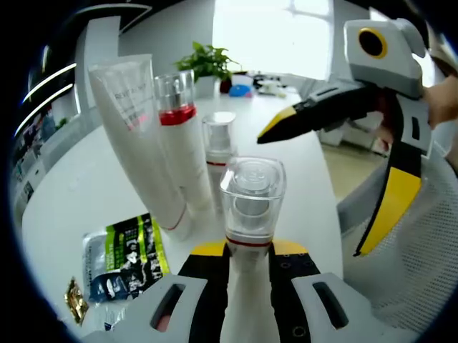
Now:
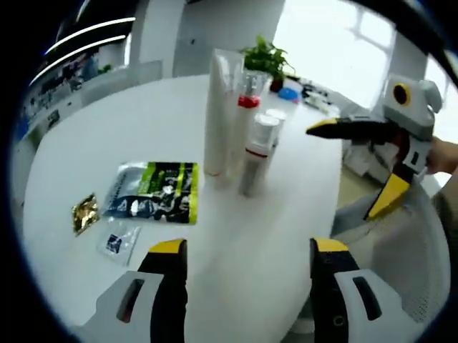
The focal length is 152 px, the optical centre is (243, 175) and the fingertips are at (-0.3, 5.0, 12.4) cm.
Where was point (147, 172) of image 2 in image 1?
[108, 240]
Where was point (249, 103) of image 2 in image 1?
[180, 117]
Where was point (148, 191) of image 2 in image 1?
[115, 266]
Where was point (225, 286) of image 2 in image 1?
out of view
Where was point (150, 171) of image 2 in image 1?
[110, 237]
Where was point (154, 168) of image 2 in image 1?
[114, 233]
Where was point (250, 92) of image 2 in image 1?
[178, 101]
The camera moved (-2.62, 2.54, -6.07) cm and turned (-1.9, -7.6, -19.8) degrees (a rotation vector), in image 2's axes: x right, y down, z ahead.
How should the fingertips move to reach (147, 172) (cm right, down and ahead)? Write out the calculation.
In image 1: (108, 240)
Lens distortion: too large to triangulate
Depth by eye ≈ 22.0 cm
Right of the camera ≈ -16.3 cm
Down from the camera ≈ -0.6 cm
From the fingertips = (right, down, depth) - fingertips = (-16.3, -0.6, 22.0) - (-0.3, 5.0, 12.4) = (-16.0, -5.6, 9.6) cm
Would closing now pinch that exact spot? no
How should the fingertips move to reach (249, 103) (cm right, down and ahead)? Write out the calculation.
In image 1: (180, 117)
Lens distortion: too large to triangulate
Depth by eye ≈ 18.1 cm
Right of the camera ≈ 0.8 cm
Down from the camera ≈ -9.3 cm
From the fingertips = (right, down, depth) - fingertips = (0.8, -9.3, 18.1) - (-0.3, 5.0, 12.4) = (1.1, -14.3, 5.7) cm
Would closing now pinch that exact spot? no
